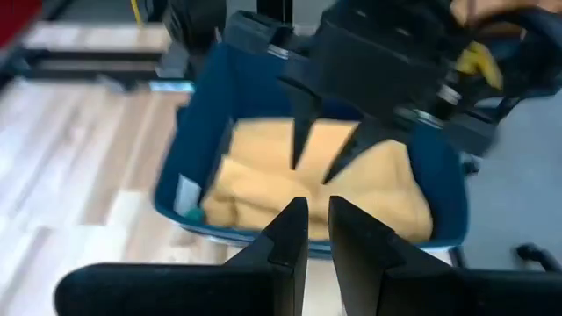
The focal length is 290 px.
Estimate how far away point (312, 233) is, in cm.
30.6
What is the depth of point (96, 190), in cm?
40.3
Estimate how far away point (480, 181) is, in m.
1.291
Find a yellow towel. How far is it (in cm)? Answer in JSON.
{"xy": [258, 184], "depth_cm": 33.8}
